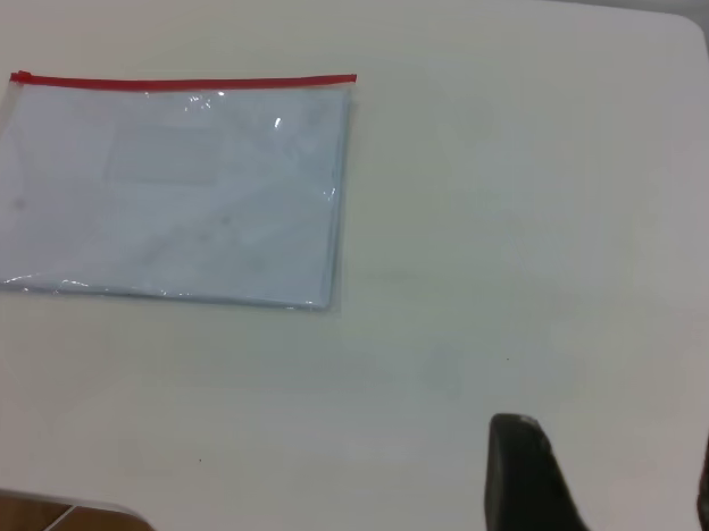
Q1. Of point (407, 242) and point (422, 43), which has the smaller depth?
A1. Between point (407, 242) and point (422, 43), the lens is nearest to point (407, 242).

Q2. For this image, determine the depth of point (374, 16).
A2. From the lens, point (374, 16) is about 27.5in away.

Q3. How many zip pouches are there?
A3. Just one.

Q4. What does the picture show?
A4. A clear plastic pouch with a red zip edge lies on a pale tabletop, with dark gripper fingers at the lower right.

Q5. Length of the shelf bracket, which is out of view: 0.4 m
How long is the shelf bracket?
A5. The shelf bracket is 0.4 m long.

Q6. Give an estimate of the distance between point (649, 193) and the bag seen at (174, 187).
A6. Going straight from point (649, 193) to the bag seen at (174, 187) covers 15.6in.

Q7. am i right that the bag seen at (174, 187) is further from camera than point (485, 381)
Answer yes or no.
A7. Yes

